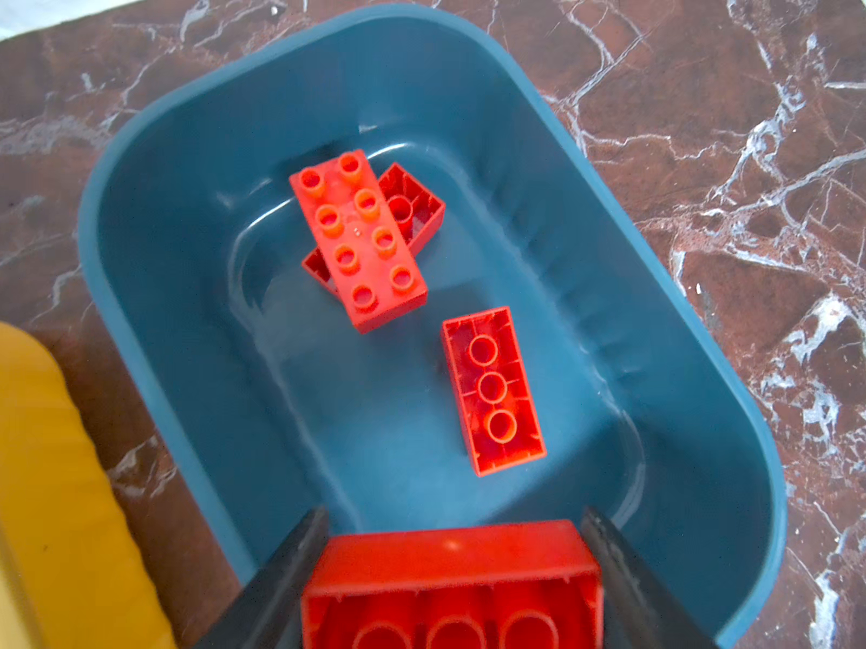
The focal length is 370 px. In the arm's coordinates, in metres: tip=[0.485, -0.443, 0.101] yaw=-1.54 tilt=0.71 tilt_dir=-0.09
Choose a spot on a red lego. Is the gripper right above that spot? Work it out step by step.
Red lego: at (485, 587)
Where the gripper would land: (454, 533)
Error right in the image ~ 0.004 m
Error up in the image ~ -0.004 m
Image right, in the arm's axes = (cos(yaw), sin(yaw)) = (cos(-1.54), sin(-1.54)) = (0.031, -1.000)
Image up, in the arm's axes = (-sin(yaw), cos(yaw)) = (1.000, 0.031)
Move = error right * image right + error up * image up = 0.004 * (0.031, -1.000) + (-0.004) * (1.000, 0.031) = (-0.004, -0.004) m
Goal = tip + move = (0.485, -0.443) + (-0.004, -0.004) = (0.481, -0.447) m
Distance to move = sqrt((-0.004)**2 + (-0.004)**2) = 0.006 m
Lined up (within 0.02 m)? 0.006 < 0.02, so yes
